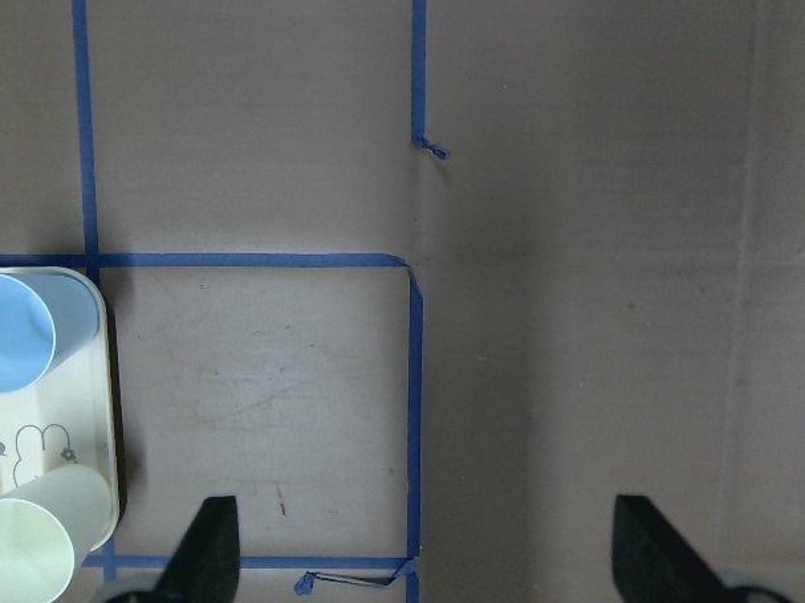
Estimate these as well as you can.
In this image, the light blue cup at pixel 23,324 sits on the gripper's left.
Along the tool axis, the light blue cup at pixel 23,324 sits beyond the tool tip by 292 mm.
